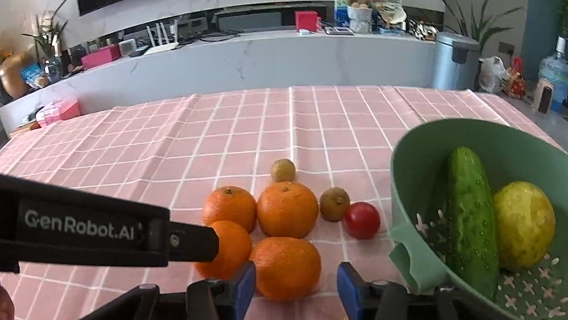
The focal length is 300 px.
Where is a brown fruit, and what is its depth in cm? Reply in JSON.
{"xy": [334, 201], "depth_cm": 23.4}
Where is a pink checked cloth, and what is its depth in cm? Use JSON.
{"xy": [168, 152], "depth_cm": 34.3}
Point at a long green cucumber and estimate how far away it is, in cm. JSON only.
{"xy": [473, 249], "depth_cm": 15.2}
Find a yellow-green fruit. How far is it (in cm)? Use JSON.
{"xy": [526, 224], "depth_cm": 16.0}
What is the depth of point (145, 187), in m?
0.290
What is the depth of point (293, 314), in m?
0.181
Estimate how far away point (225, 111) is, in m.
0.423
